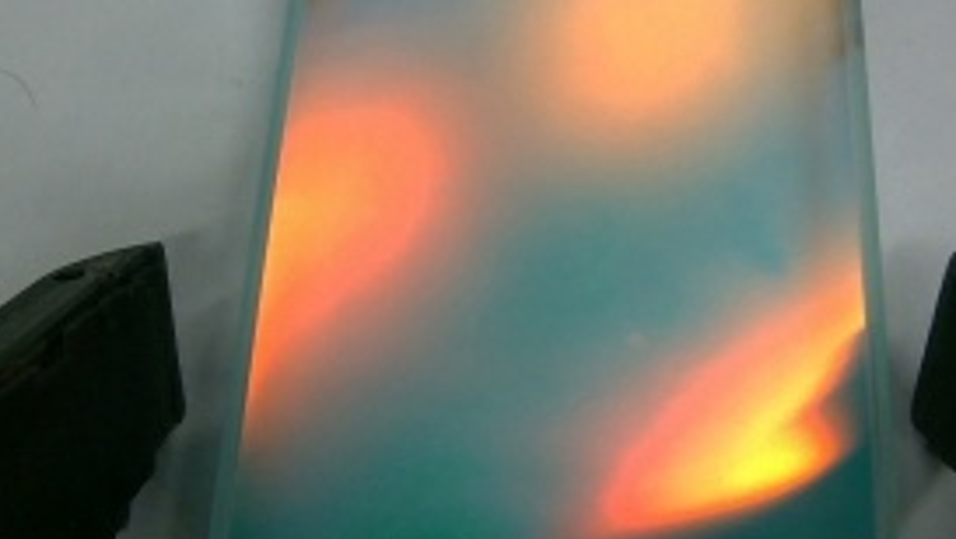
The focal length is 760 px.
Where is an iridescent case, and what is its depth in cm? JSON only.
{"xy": [551, 484], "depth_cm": 8.2}
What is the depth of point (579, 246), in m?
0.100
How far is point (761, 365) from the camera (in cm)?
9.5
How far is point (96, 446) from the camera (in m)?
0.072
